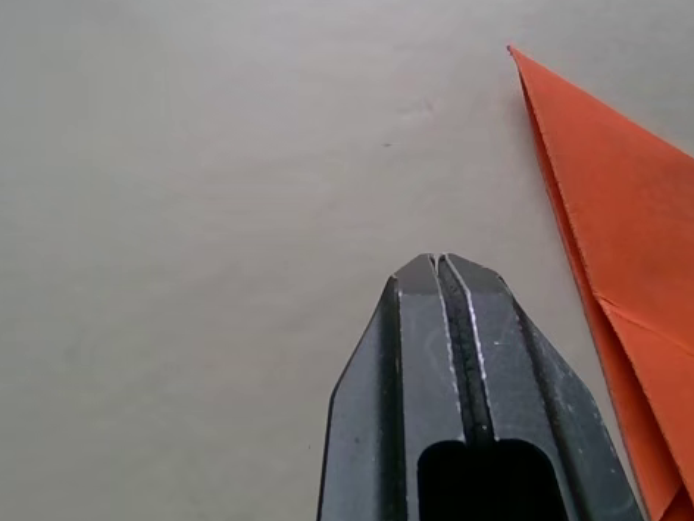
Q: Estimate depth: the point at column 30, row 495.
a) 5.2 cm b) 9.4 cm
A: b
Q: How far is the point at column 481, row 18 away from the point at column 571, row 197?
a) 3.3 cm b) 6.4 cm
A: b
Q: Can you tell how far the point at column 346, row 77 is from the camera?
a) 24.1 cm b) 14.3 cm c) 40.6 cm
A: b
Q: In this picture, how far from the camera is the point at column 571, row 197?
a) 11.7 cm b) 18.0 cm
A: a
